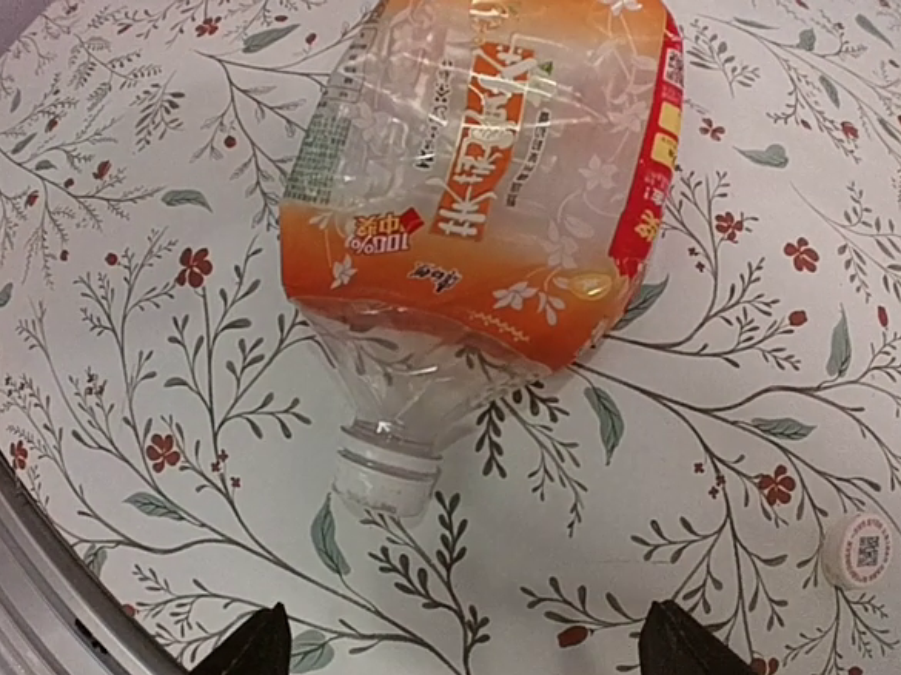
Q: In the wrist cam view, is the bottle at x=464, y=247 up or down from where the gripper points, and by how much? Tell me briefly.
A: Move 54 mm up.
Q: If the gripper were to line up with the white cap at x=858, y=547, would it shift left or right? Tell me briefly.
A: My answer: right.
Q: How far should the end effector advance along its axis to be level with the white cap at x=858, y=547? Tell me briefly.
A: Around 41 mm to go.
Q: how far is the bottle at x=464, y=247 in front of gripper along the direction its pointing
Tell me briefly.
A: 93 mm in the pointing direction.
